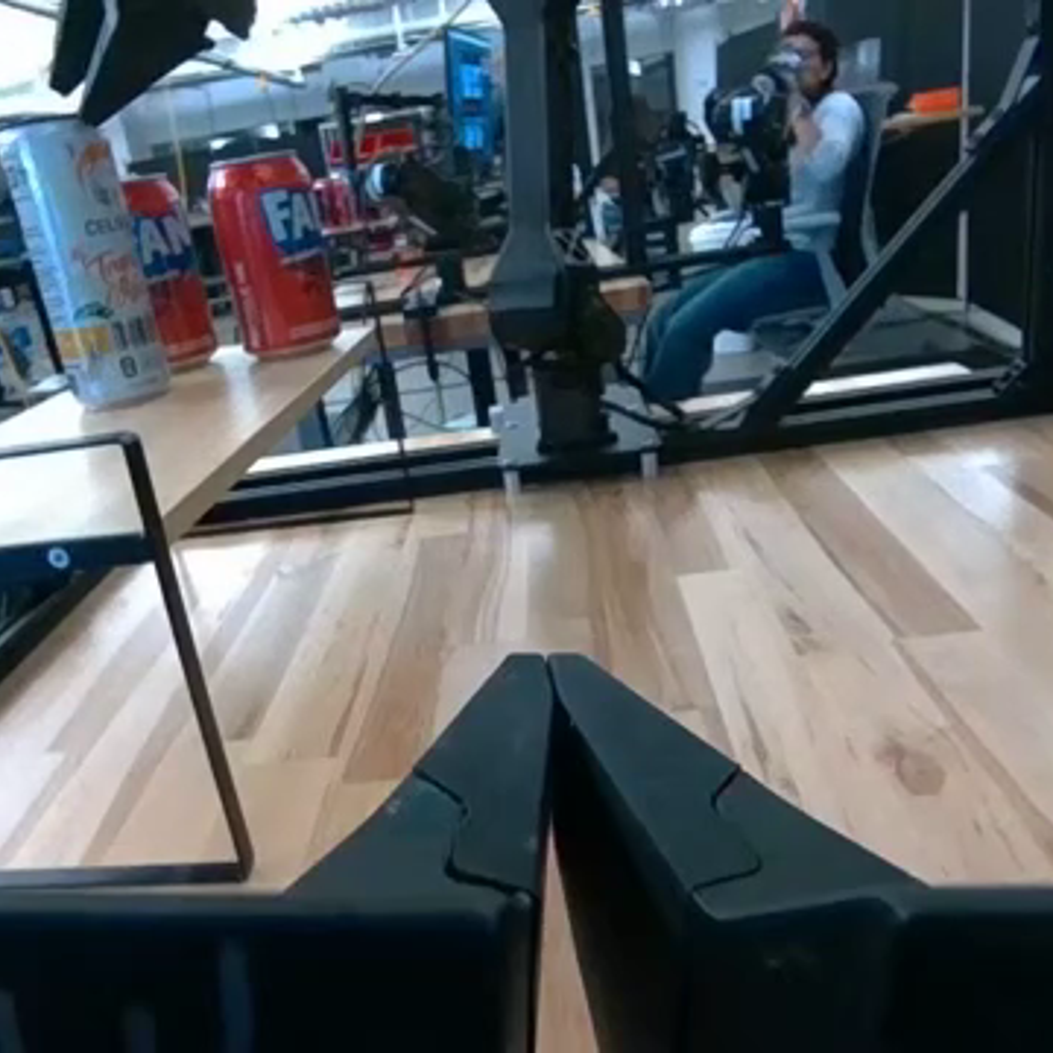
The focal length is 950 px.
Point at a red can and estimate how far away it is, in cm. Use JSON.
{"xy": [267, 223], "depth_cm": 58.0}
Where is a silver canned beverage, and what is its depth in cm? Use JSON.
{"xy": [54, 150], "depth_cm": 49.5}
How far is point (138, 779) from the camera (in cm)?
44.8
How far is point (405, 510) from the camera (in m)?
0.754
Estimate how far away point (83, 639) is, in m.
0.614
